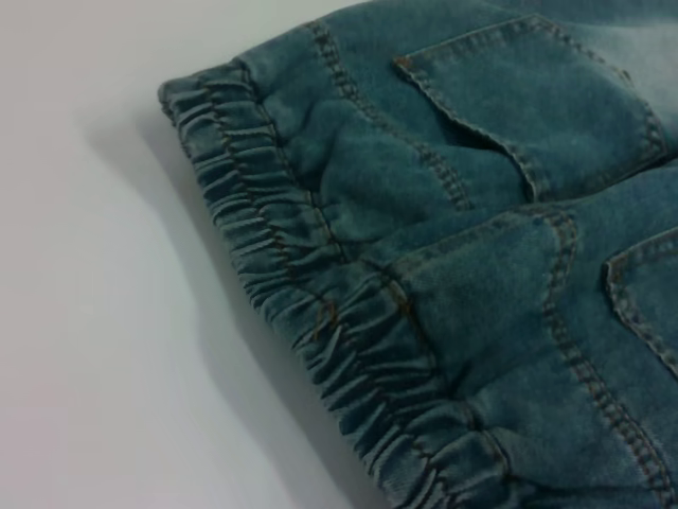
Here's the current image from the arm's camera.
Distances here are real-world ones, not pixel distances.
Operator: The spot at (25,174) from the spot at (84,218), distance? No need to be exact.
Robot: 31 mm.
Operator: The spot at (268,488) from the spot at (662,147), distance?
A) 2760 mm
B) 597 mm
C) 278 mm
D) 1284 mm
Robot: C) 278 mm
Operator: The spot at (515,174) from the spot at (476,80), distance?
A) 141 mm
B) 72 mm
Robot: B) 72 mm
